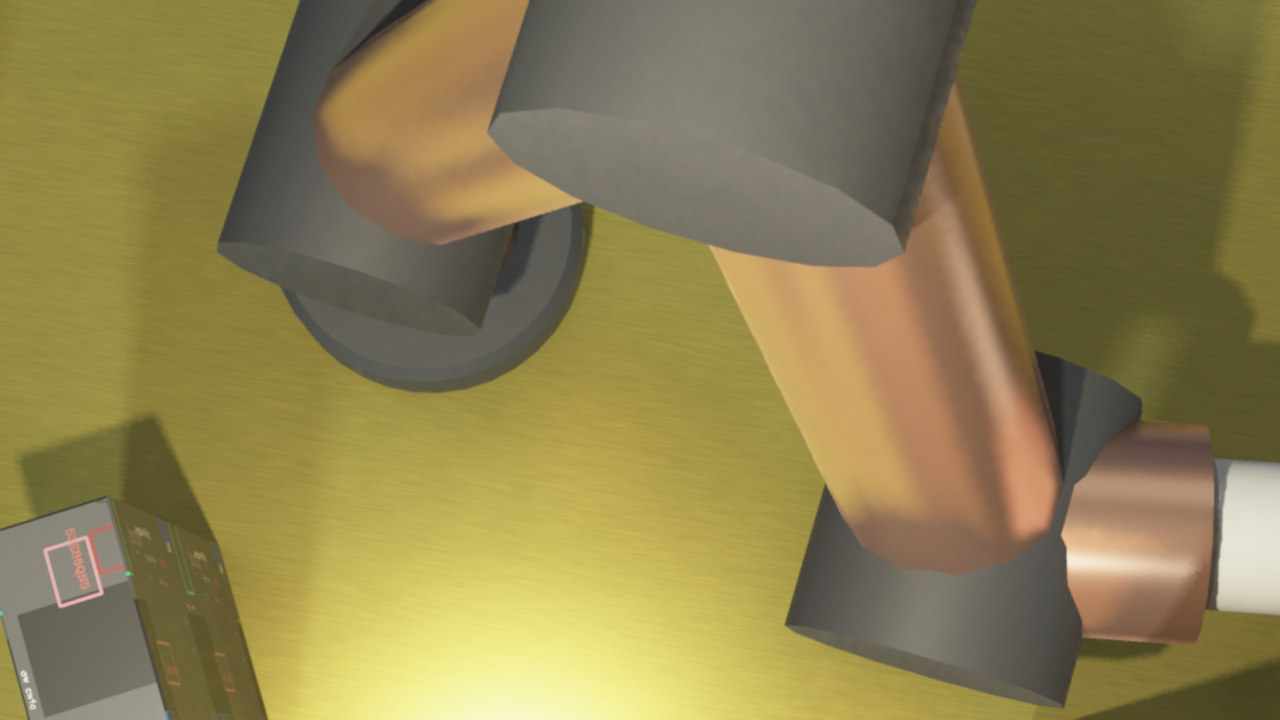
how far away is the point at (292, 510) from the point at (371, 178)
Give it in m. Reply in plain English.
Just about 0.232 m.

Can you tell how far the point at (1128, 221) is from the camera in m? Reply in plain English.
The depth is 0.852 m.

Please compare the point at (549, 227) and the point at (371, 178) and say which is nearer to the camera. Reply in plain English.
The point at (371, 178) is closer.

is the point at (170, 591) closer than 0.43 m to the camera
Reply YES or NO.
NO

